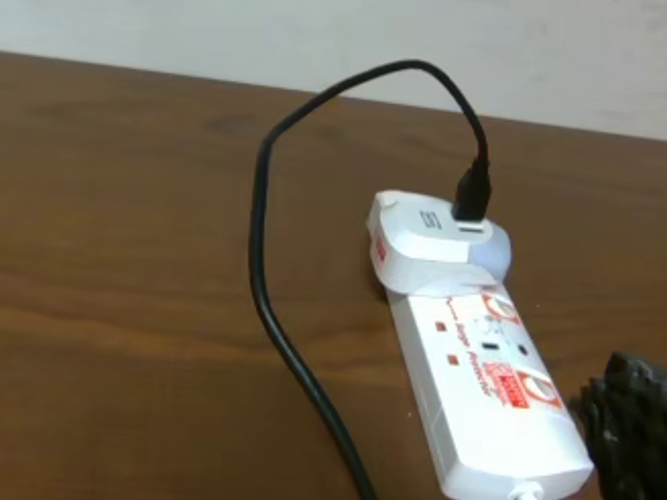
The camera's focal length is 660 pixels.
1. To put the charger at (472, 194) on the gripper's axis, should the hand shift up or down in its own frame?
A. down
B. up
A. down
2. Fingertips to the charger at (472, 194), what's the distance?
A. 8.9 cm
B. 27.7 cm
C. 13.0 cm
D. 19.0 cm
B. 27.7 cm
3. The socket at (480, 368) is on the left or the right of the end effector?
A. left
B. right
B. right
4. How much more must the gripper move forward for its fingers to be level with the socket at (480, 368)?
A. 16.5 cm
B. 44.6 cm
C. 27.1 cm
A. 16.5 cm
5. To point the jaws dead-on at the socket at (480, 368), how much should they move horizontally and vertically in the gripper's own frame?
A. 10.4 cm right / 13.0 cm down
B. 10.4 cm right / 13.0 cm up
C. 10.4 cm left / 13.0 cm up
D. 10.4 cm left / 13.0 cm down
A. 10.4 cm right / 13.0 cm down
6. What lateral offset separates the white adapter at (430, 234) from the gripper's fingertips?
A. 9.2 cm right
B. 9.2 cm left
A. 9.2 cm right
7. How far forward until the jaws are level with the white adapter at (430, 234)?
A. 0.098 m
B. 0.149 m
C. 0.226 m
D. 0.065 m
C. 0.226 m
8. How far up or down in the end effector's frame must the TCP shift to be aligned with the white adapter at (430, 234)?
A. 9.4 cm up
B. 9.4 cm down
B. 9.4 cm down
